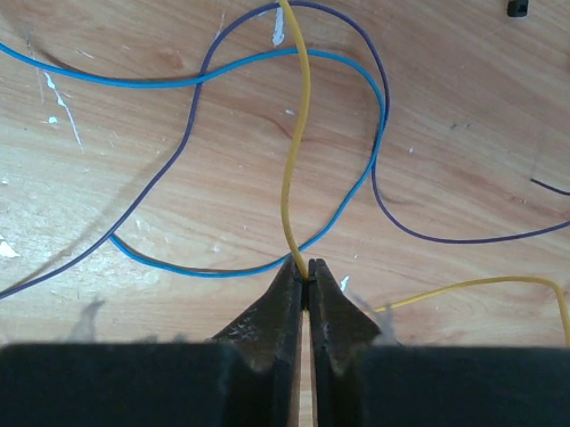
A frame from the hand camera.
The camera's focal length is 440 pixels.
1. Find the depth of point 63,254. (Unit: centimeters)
18.8 centimeters.
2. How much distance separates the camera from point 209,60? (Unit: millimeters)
175 millimeters.
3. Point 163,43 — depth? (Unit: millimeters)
168 millimeters.
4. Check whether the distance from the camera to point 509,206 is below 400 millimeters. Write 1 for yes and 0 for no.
1
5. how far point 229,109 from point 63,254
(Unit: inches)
3.6 inches.
